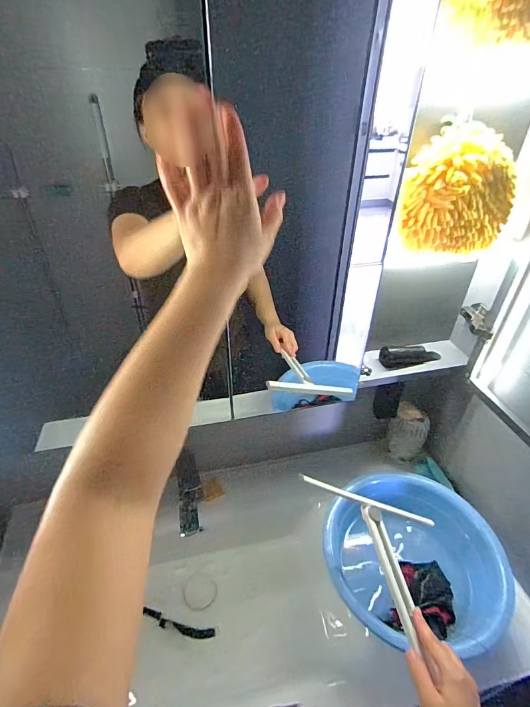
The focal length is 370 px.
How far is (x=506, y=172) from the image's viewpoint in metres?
0.517

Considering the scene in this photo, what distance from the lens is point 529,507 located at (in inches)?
27.56

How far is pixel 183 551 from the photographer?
0.854 m

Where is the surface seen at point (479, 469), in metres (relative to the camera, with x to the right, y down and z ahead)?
(0.458, 0.248, 0.788)

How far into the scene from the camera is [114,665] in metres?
0.216

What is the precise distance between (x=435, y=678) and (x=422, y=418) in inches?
20.10

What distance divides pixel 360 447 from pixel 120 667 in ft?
2.486

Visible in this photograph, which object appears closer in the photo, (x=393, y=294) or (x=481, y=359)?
(x=481, y=359)

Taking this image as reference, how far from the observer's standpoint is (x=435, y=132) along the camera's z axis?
52.6 cm

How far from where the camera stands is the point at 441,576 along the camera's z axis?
2.363 ft

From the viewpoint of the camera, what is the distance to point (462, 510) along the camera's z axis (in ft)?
2.386

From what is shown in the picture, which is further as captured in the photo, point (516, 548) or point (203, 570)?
point (203, 570)

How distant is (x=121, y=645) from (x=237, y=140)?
412 mm

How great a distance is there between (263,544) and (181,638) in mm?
252

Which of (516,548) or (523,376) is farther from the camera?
(516,548)

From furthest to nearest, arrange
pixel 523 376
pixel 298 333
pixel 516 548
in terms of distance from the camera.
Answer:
pixel 298 333 → pixel 516 548 → pixel 523 376

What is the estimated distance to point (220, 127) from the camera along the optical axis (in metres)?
0.346

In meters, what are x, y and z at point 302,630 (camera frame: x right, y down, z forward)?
(0.082, 0.603, 0.805)

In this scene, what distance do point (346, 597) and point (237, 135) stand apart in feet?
2.328

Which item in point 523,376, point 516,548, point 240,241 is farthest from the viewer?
point 516,548

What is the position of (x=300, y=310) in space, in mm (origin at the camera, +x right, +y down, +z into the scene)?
(108, -131, 1113)

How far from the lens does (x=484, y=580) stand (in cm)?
66.7

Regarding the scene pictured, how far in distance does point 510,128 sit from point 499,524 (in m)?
0.737
